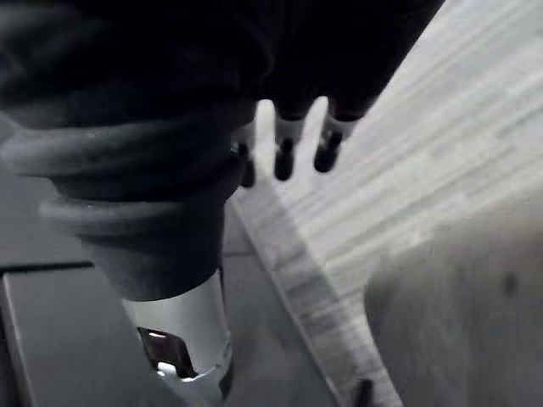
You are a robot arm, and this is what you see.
1. Report the depth value at point (x=335, y=343). [millimetres] Number only.
591
2. how far away is point (x=335, y=343) from point (x=481, y=287)
[millimetres] Number only.
517
3. What is the direct line distance between point (x=237, y=160) and point (x=524, y=66) (millimetres)? Number only.
675
4. Guess how far point (x=237, y=160) is from the lens. [millimetres] Number only.
67
5. Distance from point (x=423, y=222) to point (x=71, y=230) (millimetres)? Number only.
594
